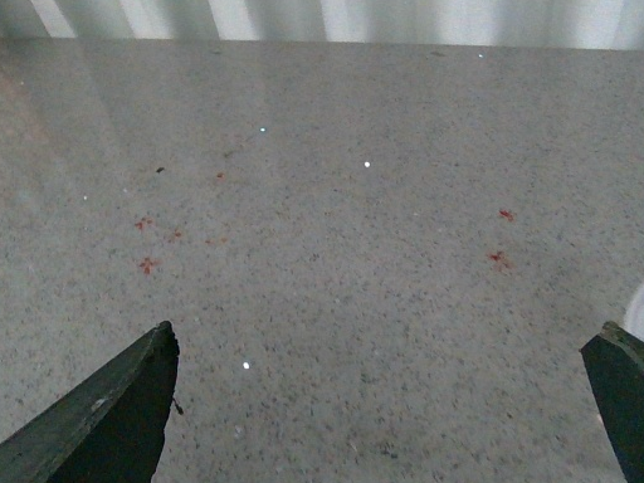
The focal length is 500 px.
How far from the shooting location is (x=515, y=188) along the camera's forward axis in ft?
1.273

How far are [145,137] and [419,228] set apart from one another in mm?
314

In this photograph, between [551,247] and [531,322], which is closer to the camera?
[531,322]

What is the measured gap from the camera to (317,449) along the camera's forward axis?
0.856 ft

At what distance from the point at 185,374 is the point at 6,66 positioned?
0.656 meters

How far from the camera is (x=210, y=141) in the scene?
50.0 centimetres

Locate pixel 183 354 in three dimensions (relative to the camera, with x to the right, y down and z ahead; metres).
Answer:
(-0.087, 0.071, 0.318)

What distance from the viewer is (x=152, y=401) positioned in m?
0.088

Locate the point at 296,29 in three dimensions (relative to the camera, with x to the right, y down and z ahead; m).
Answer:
(-0.033, -0.273, 0.642)

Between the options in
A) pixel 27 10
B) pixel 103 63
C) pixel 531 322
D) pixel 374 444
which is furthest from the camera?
pixel 27 10

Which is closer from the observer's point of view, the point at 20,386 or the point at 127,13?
the point at 20,386

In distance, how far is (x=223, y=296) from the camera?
13.73 inches

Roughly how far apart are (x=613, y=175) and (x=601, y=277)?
0.371ft

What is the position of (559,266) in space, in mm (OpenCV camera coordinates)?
(156, 16, 326)

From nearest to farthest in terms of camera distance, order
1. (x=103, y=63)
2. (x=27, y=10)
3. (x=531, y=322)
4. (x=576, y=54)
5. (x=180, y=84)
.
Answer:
(x=531, y=322) < (x=576, y=54) < (x=180, y=84) < (x=103, y=63) < (x=27, y=10)

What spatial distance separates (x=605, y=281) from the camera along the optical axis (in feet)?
1.024

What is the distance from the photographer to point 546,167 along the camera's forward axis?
401 mm

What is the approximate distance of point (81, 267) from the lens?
39.0cm

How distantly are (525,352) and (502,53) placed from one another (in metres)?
0.401

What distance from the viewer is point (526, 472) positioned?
238mm

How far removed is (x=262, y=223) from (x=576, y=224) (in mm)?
233

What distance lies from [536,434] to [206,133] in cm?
40.2

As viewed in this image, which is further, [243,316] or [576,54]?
[576,54]
